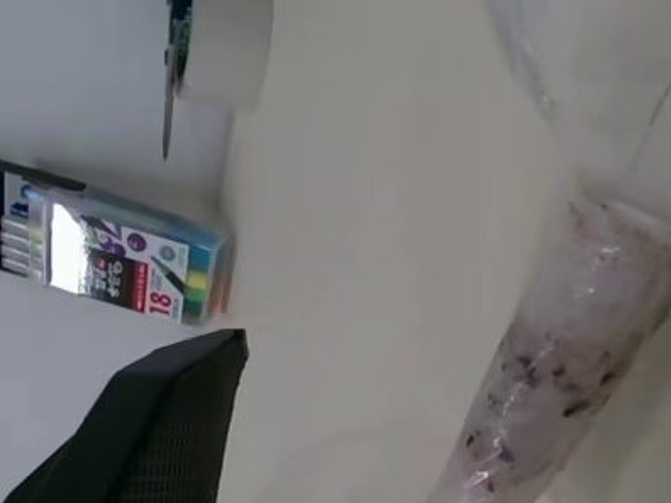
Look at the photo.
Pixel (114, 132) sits 47.9 cm from the camera.
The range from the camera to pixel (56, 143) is 47.4 cm.
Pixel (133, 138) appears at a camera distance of 48.4 cm.
